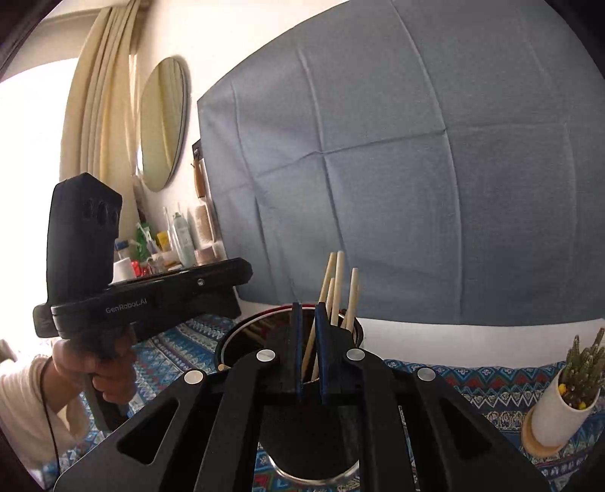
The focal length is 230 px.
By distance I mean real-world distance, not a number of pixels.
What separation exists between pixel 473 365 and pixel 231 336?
327 mm

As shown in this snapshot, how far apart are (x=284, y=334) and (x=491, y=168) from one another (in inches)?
12.85

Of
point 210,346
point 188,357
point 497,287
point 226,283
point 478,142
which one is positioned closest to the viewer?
point 226,283

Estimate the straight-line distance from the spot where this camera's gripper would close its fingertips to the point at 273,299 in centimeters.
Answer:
45.8

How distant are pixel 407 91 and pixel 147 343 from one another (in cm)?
73.3

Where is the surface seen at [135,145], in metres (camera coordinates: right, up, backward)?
(-0.907, 0.578, -0.931)

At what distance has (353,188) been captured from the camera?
359 millimetres

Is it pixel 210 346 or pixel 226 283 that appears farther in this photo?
pixel 210 346

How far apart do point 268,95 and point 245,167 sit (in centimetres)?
17.1

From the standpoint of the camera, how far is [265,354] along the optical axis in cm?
7.9

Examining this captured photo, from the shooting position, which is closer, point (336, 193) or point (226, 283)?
point (226, 283)

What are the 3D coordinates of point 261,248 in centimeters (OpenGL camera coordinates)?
(-9.5, 0.8, -54.3)

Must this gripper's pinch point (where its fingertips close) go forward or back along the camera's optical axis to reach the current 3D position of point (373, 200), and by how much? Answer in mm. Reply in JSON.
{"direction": "forward", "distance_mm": 216}

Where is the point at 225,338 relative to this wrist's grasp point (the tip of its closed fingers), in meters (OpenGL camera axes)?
(-0.060, -0.030, -0.035)

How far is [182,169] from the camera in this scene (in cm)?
67.1

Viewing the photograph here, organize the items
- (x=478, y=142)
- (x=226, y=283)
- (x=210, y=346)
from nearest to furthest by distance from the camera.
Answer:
(x=226, y=283) < (x=478, y=142) < (x=210, y=346)

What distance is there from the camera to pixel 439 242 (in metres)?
0.30

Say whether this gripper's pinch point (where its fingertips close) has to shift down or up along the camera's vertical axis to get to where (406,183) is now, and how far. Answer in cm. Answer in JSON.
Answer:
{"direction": "up", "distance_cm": 13.5}

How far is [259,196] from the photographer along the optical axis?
494mm

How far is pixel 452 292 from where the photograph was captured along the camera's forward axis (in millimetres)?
306

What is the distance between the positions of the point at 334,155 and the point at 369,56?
190 mm

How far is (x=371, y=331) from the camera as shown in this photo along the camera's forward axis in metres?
0.40

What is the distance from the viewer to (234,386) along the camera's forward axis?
0.06 metres

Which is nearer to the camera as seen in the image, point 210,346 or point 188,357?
point 188,357

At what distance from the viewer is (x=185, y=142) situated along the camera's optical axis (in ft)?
2.06

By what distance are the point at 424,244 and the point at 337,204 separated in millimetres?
157

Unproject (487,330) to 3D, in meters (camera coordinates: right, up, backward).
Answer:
(0.305, -0.129, -0.277)
